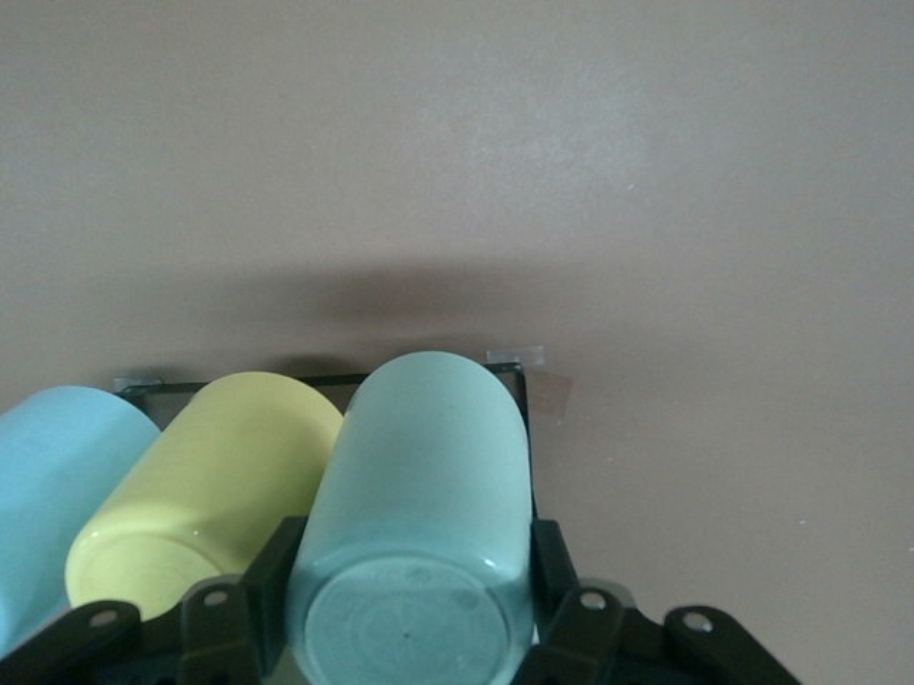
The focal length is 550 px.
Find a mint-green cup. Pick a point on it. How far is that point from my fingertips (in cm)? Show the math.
Where the fingertips would meet: pixel (424, 545), depth: about 16.4 cm
Mint-green cup: pixel (414, 520), depth: about 12.2 cm
Forward = object depth - fingertip depth = 12.2 - 16.4 = -4.2 cm
Right of the fingertips: about 0.1 cm
Down from the fingertips: about -2.1 cm
Straight-line distance = sqrt(forward^2 + right^2 + down^2) = sqrt((-4.2)^2 + 0.1^2 + (-2.1)^2) = 4.7 cm
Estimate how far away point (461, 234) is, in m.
0.283
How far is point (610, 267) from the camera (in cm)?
28.6
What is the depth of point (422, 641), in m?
0.120
